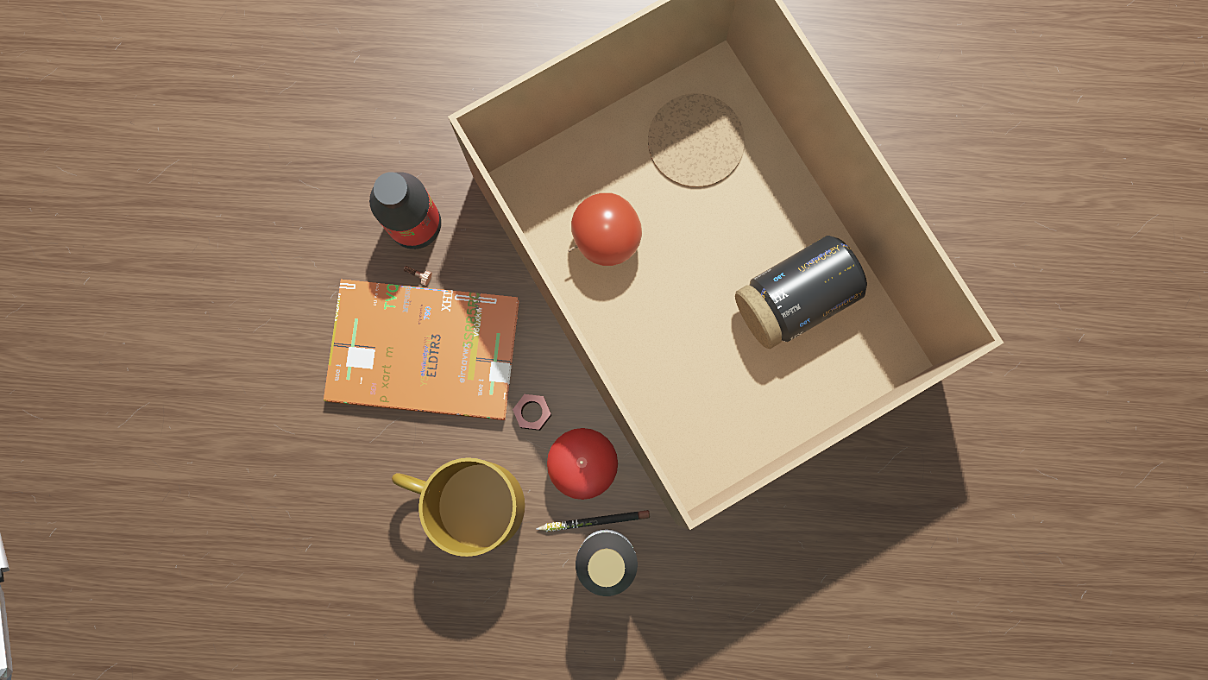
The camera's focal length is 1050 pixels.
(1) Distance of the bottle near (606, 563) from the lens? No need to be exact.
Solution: Looks like 34 inches.
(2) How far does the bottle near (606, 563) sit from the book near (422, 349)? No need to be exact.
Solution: I get 12 inches.
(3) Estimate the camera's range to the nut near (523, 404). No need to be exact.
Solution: That's 40 inches.
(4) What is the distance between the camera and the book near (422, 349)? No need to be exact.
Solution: Around 40 inches.
